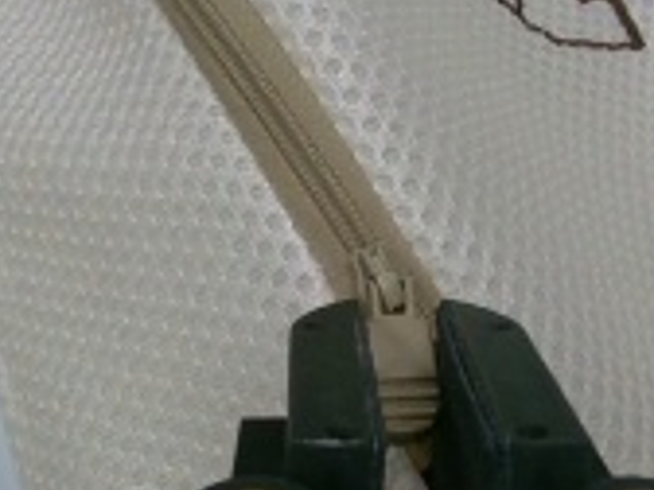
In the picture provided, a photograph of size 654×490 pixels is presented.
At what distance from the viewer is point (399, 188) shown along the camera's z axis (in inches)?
5.04

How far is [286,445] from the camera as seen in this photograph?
0.250ft

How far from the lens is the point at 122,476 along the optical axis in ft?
0.42

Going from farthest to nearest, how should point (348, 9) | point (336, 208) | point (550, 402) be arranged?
point (348, 9)
point (336, 208)
point (550, 402)

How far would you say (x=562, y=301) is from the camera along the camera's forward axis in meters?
0.14

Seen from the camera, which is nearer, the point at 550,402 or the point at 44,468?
the point at 550,402

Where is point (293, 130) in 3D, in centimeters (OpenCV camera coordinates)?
(-0.5, -1.7, 13.1)

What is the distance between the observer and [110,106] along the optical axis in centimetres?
15.3

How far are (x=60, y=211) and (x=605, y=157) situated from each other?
0.11 m

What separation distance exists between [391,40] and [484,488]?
0.09 meters

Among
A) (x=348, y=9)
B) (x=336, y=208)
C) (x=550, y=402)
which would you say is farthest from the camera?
(x=348, y=9)

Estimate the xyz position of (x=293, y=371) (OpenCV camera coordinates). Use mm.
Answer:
(-3, 13, 87)

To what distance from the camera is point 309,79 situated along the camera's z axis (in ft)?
0.45

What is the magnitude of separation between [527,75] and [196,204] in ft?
0.27

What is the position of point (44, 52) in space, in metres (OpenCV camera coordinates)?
(-0.055, -0.038, 0.170)

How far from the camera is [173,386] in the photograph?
0.419 feet

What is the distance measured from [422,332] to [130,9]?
0.304 feet

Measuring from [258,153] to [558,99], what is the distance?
0.254 feet

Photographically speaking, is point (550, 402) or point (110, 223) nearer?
point (550, 402)

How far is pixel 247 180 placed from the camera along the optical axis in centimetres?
13.0

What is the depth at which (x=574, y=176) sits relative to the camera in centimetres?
17.0

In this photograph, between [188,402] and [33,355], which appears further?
[33,355]

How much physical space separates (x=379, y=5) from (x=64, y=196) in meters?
0.07
